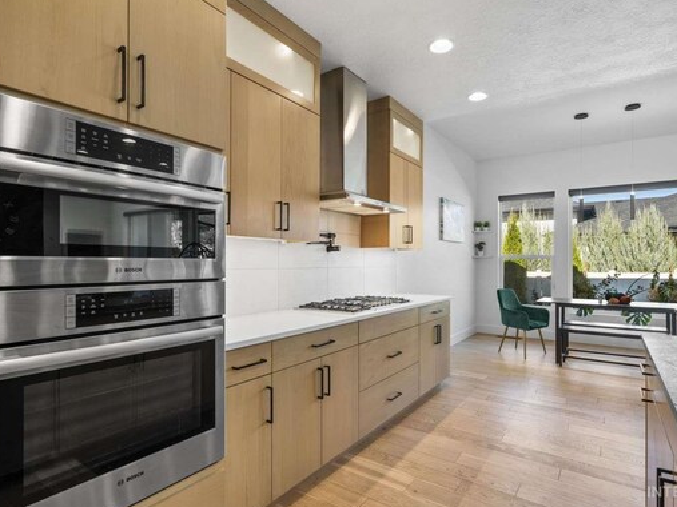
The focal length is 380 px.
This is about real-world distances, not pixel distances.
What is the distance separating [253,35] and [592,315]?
20.0 feet

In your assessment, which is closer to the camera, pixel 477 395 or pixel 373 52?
pixel 373 52

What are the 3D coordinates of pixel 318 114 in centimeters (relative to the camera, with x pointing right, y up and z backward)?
(-13, 96, -268)

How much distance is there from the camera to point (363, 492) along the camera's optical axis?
206cm

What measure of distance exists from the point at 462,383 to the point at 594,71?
306 centimetres

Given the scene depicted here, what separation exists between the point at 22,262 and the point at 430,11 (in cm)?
249

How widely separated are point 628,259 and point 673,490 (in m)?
5.59

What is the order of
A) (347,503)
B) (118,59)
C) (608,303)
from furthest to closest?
(608,303), (347,503), (118,59)

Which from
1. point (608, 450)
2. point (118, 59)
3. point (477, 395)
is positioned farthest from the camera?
point (477, 395)

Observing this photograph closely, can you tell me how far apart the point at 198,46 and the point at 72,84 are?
1.68ft

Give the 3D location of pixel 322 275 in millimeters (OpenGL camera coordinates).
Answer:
(-132, -191, -3268)

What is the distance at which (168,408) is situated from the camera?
1384 mm

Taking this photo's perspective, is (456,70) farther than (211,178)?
Yes

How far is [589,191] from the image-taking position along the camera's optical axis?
5.73m

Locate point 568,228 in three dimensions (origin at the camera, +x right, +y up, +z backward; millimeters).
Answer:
(3573, 379, -5856)

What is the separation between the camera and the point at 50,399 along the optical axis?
1100 mm

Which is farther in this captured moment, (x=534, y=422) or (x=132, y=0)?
(x=534, y=422)

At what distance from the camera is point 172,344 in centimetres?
136

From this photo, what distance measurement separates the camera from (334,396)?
2.26 m

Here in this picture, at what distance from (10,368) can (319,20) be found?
2.48 meters

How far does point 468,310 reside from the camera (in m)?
6.22

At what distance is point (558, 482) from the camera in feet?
7.03

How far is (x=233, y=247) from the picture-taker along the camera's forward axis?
248 cm
